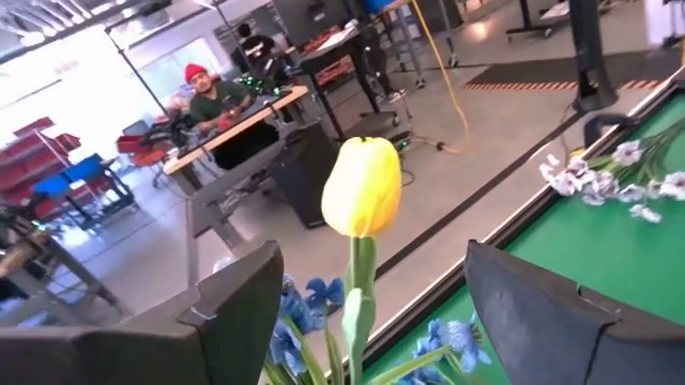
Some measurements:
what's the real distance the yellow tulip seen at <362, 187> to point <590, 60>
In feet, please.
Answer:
8.4ft.
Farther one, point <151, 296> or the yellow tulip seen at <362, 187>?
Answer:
Point <151, 296>.
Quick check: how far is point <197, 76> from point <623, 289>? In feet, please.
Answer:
10.4ft.
